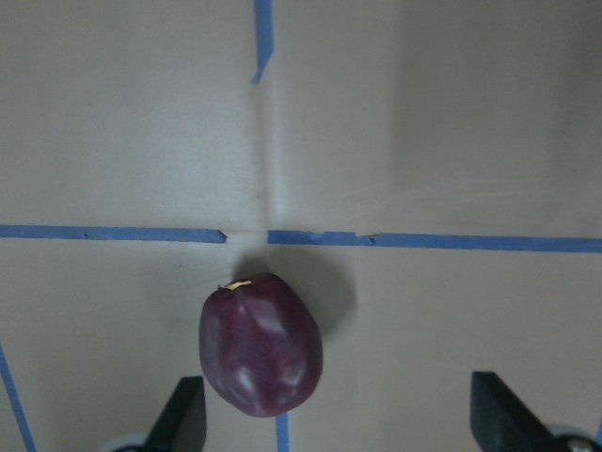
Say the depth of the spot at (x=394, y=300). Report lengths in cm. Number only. 30.2
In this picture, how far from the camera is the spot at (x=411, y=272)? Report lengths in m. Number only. 0.293
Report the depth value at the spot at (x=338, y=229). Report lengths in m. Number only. 0.287
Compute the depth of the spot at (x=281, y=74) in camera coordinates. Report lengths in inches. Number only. 10.1
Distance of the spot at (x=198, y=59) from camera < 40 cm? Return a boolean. True
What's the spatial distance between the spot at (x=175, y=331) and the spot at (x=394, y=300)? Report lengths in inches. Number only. 6.5
